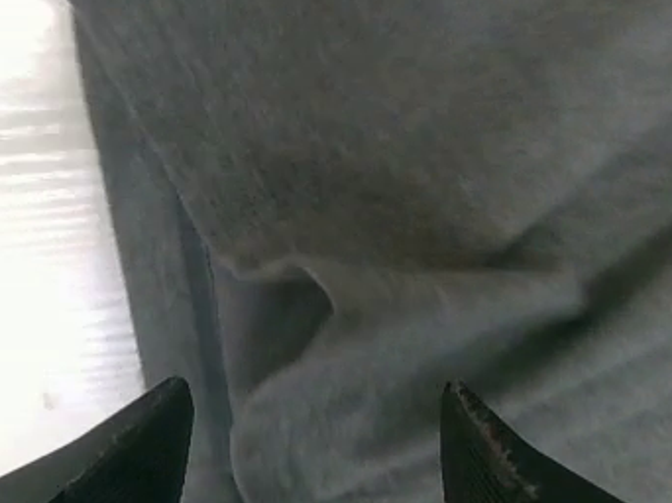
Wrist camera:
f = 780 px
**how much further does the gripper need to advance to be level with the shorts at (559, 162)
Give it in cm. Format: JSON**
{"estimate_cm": 7.5}

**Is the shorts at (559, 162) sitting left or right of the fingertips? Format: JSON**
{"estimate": "right"}

